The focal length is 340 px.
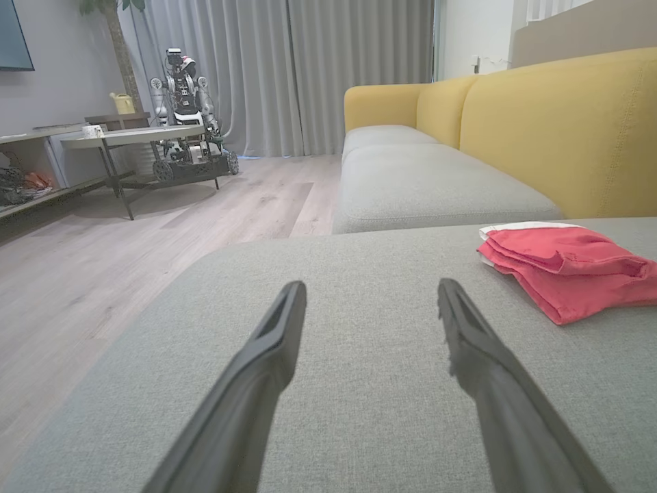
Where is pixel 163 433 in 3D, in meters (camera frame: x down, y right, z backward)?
(0.147, -0.129, -0.279)

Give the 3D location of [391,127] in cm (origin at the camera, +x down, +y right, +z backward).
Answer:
(-95.4, 50.4, -262.0)

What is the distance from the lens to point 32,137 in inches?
76.96

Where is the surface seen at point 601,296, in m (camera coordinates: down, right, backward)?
(0.050, 0.266, -0.297)

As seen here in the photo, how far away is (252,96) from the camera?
3849mm

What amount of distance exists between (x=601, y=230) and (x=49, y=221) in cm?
282.8

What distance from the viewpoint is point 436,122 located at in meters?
2.10

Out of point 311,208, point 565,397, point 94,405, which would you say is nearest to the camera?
point 565,397

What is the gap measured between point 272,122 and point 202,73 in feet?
2.91

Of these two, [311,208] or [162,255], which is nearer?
[162,255]

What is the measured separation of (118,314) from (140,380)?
1.03 metres

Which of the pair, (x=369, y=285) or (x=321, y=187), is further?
(x=321, y=187)

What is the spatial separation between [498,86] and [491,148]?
23.8cm

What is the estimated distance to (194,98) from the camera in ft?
9.37

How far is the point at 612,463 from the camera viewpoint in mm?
209

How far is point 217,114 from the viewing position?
3.94 meters

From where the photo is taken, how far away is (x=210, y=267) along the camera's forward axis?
21.56 inches

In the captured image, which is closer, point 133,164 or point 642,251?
point 642,251

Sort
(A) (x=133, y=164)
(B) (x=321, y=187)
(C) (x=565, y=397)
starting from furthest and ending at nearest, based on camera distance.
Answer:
(A) (x=133, y=164)
(B) (x=321, y=187)
(C) (x=565, y=397)

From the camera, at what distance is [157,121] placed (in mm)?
3141

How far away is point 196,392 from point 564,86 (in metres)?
1.04

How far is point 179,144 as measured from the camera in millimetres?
3048

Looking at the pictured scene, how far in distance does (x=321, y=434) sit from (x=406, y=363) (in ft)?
0.30
